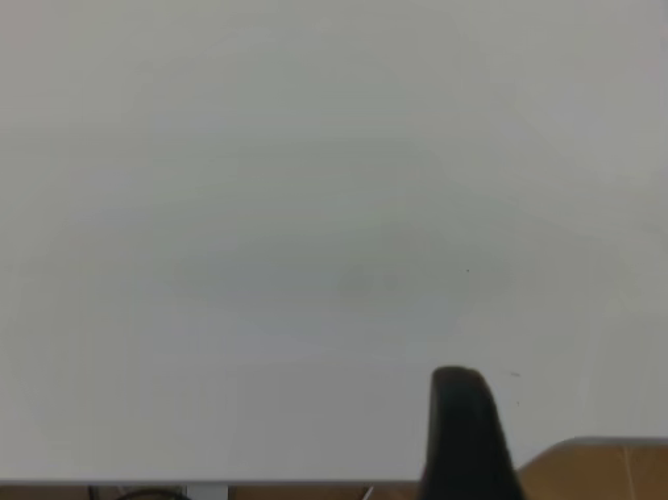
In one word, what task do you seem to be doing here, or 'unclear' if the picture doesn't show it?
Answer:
Unclear
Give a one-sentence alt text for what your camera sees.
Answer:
A plain, pale surface with a few tiny dark marks fills most of the view, with a dark blurry shape poking up from below and a brown area beyond the surface's edge.
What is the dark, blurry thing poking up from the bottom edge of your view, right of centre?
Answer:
Probably your gripper's finger
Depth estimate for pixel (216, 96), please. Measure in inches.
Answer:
About 21.9 inches
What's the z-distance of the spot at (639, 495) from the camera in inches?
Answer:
About 48.7 inches
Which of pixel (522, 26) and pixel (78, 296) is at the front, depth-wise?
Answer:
Pixel (78, 296)
